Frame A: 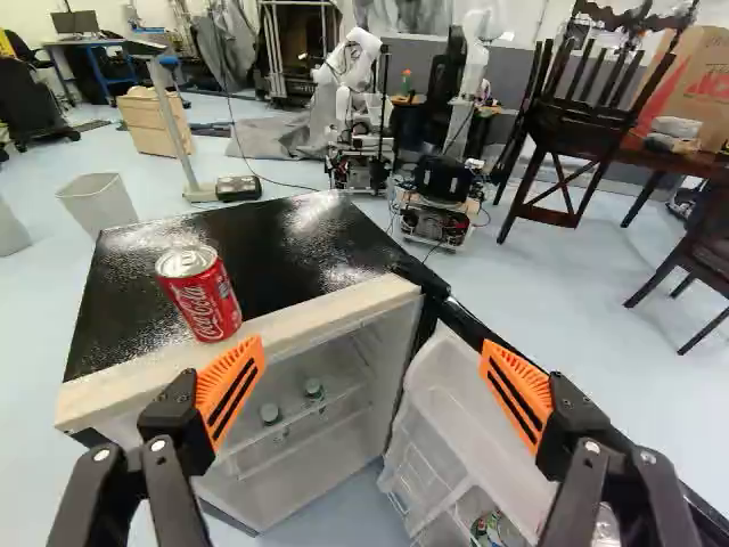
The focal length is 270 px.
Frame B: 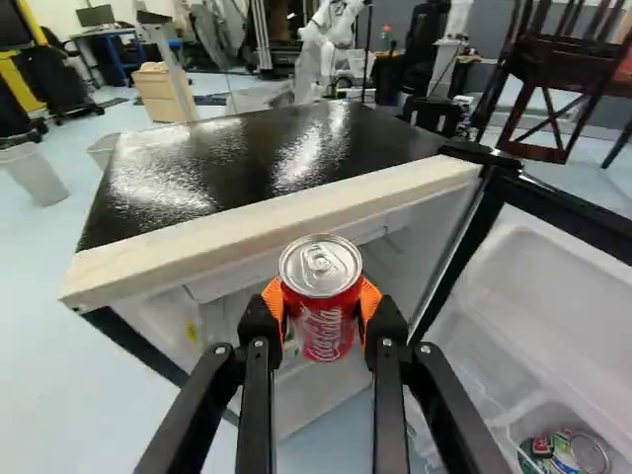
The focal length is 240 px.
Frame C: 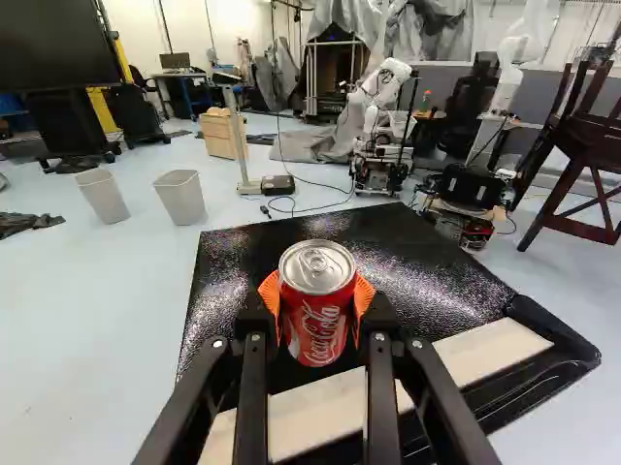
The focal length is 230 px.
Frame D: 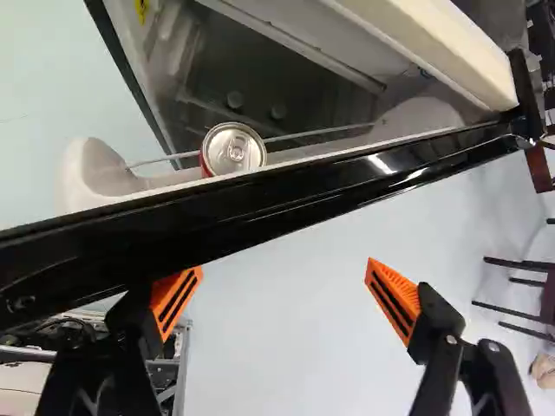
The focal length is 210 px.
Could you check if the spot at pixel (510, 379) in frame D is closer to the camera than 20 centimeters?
Yes.

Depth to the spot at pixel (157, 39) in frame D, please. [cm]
28 centimeters.

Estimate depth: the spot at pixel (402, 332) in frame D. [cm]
13 centimeters.

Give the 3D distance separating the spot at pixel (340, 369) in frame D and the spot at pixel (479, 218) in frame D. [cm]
148 centimeters.

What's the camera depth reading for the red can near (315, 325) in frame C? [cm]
18 centimeters.

